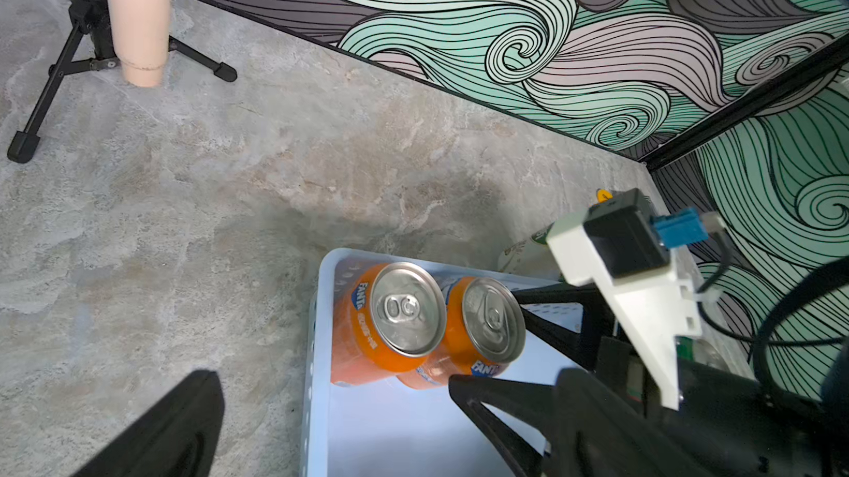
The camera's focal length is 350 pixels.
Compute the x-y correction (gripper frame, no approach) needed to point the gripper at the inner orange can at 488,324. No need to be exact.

Right 0.07 m, down 0.10 m.

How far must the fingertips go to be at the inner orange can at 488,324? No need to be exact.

~0.16 m.

